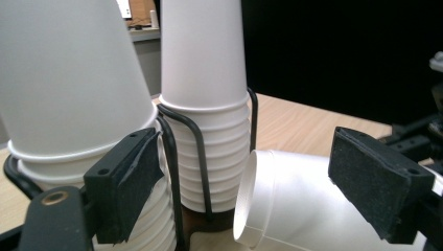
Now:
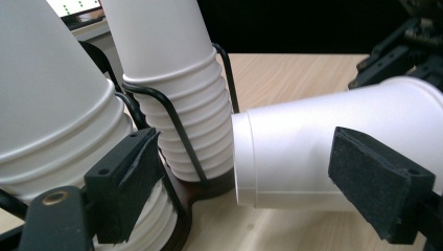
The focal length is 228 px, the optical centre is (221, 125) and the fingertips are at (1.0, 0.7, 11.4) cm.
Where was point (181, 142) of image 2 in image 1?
[199, 172]
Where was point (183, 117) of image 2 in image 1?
[207, 149]
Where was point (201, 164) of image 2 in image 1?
[210, 196]
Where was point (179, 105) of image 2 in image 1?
[207, 137]
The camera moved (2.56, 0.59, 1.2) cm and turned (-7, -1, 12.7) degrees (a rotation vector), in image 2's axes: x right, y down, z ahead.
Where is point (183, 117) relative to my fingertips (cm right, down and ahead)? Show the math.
Same point in image 1: (207, 149)
Lens distortion: small
Corrected for the turn = (207, 149) rotated by (7, 1, -12.7) degrees = (214, 123)
Disparity in x = 214 − 183 = 31 px
Pixels from centre = 214 − 221 = -7 px
Depth = (focal length × move right − pixels from centre × move ahead) ÷ disparity = (228 × 2.56 − (-7) × 1.2) ÷ 31 = (583.68 − (-8.4)) ÷ 31 = 592.08 ÷ 31 = 19.1 cm
Right of the camera = (x − centre x) × depth ÷ focal length = (183 − 221) × 19.1 ÷ 228 = -3.2 cm
Down from the camera = (y − centre y) × depth ÷ focal length = (117 − 125) × 19.1 ÷ 228 = -0.7 cm
From the fingertips = (right, down, depth) − fingertips = (-3.2, -0.7, 19.1) − (1.0, 0.7, 11.4) = (-4.2, -1.4, 7.7) cm
Between the fingers? no
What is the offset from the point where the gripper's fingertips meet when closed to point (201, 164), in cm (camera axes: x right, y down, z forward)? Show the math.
Same point in image 1: (210, 196)
Lens distortion: small
Corrected for the turn = (210, 196) rotated by (7, 1, -12.7) degrees = (227, 167)
Disparity in x = 227 − 201 = 26 px
Pixels from centre = 227 − 221 = 6 px
Depth = (focal length × move right − pixels from centre × move ahead) ÷ disparity = (228 × 2.56 − 6 × 1.2) ÷ 26 = (583.68 − 7.2) ÷ 26 = 576.48 ÷ 26 = 22.2 cm
Right of the camera = (x − centre x) × depth ÷ focal length = (201 − 221) × 22.2 ÷ 228 = -1.9 cm
Down from the camera = (y − centre y) × depth ÷ focal length = (164 − 125) × 22.2 ÷ 228 = 3.8 cm
From the fingertips = (right, down, depth) − fingertips = (-1.9, 3.8, 22.2) − (1.0, 0.7, 11.4) = (-2.9, 3.1, 10.8) cm
Between the fingers? no
